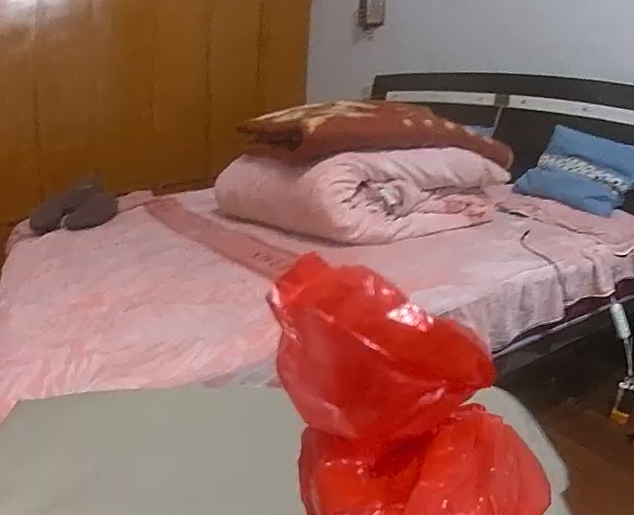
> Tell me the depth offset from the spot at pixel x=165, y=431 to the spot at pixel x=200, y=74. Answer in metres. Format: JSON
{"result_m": 2.68}
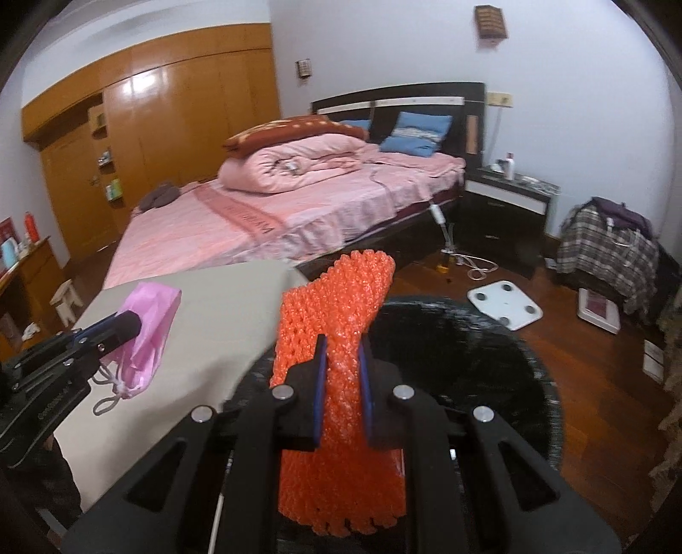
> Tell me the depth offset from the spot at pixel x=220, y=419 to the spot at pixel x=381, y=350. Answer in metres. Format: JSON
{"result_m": 0.28}
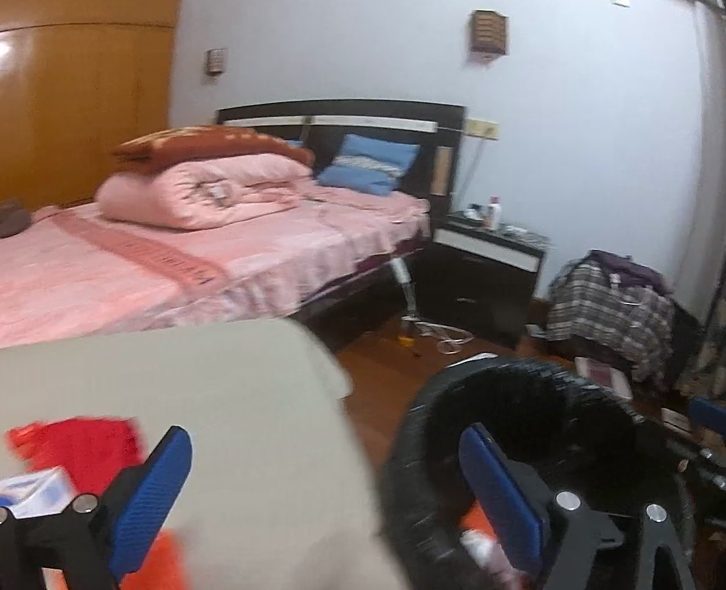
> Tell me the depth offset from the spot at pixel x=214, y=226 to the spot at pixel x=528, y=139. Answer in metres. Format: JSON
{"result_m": 0.44}
